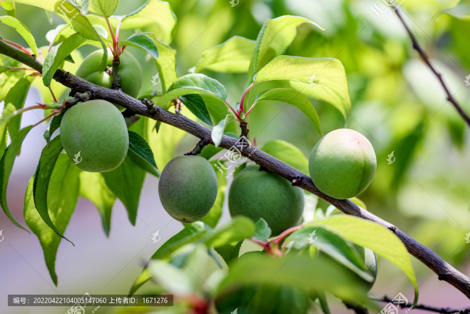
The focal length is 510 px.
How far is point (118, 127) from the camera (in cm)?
21.6
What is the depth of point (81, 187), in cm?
28.2
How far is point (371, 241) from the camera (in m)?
0.19
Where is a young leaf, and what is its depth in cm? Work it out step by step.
Position in the image: (55, 206)
Edge pixels: (54, 282), (65, 154)
Span in the image = sqrt((65 - 54)^2 + (282 - 154)^2) = 128 px
Actual span ≈ 6.6 cm
Distance = focal length * actual span / span in the image = 510 * 6.6 / 128 = 26.3 cm
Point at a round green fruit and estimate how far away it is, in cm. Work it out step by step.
Position in the image: (266, 199)
Edge pixels: (230, 186), (301, 213)
Span in the image = sqrt((301 - 230)^2 + (213 - 186)^2) = 76 px
Actual span ≈ 3.8 cm
Distance = focal length * actual span / span in the image = 510 * 3.8 / 76 = 25.5 cm
